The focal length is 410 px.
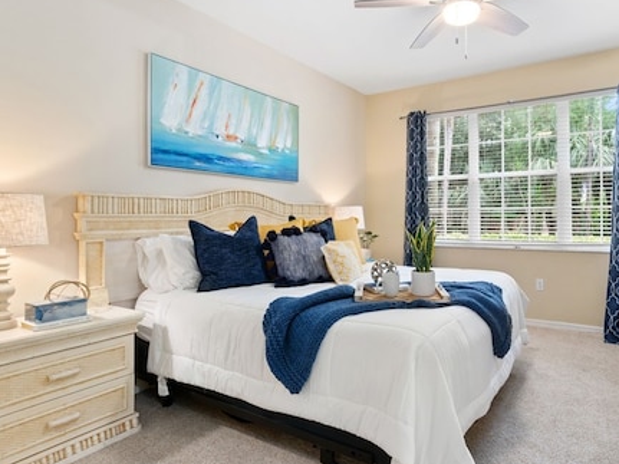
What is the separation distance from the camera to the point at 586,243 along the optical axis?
375 cm

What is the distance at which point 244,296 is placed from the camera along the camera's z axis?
2.41 m

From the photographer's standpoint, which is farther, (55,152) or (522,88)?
(522,88)

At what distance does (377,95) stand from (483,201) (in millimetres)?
1929

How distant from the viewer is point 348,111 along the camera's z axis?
4.94 metres

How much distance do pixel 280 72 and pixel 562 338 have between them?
3.64 metres

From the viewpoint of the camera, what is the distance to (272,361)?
191 centimetres

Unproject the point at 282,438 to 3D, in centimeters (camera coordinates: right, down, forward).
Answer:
(-12, 106, 221)

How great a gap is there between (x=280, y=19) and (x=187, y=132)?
1174mm

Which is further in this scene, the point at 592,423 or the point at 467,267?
the point at 467,267

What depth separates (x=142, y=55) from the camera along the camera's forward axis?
295cm

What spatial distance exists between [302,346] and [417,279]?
72cm

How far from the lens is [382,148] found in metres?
5.11

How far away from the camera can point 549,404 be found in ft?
7.70

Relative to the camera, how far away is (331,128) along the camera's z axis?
4660 millimetres

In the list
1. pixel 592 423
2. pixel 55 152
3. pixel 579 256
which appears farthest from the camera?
pixel 579 256

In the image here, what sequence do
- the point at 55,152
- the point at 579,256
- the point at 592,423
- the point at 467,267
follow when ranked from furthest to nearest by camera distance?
the point at 467,267 > the point at 579,256 > the point at 55,152 > the point at 592,423

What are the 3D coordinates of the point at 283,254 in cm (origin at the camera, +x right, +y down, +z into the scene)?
(-16, 15, 287)

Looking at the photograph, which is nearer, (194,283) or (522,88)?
(194,283)

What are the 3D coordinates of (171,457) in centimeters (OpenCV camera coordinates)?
(-63, 106, 211)

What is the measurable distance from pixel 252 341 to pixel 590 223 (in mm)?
3514

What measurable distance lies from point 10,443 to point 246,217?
2042 mm

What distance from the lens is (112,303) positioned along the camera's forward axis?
2.77 meters
